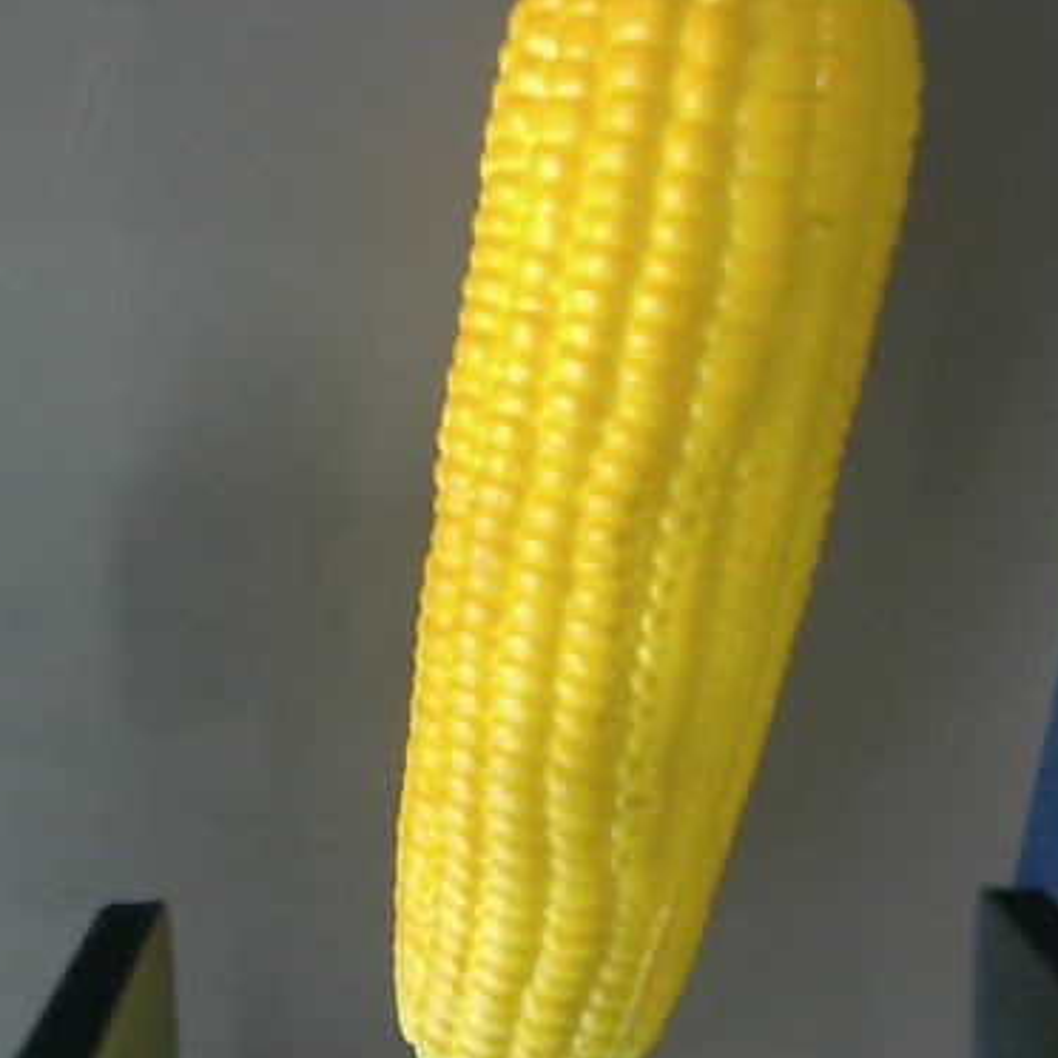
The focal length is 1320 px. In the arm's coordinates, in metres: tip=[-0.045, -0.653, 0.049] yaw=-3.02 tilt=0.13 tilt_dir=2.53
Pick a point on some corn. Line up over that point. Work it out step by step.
Corn: at (709, 86)
Where the gripper would land: (560, 923)
Error right in the picture: about 0.014 m
Error up in the picture: about 0.098 m
Picture right, in the arm's axes = (cos(yaw), sin(yaw)) = (cos(-3.02), sin(-3.02)) = (-0.993, -0.121)
Picture up, in the arm's axes = (-sin(yaw), cos(yaw)) = (0.121, -0.993)
Move = error right * picture right + error up * picture up = 0.014 * (-0.993, -0.121) + 0.098 * (0.121, -0.993) = (-0.002, -0.099) m
Target = tip + move = (-0.045, -0.653) + (-0.002, -0.099) = (-0.047, -0.752) m
Length of the move = sqrt((-0.002)^2 + (-0.099)^2) = 0.099 m
Lined up before moving (within 0.02 m)? 0.099 >= 0.02, so no
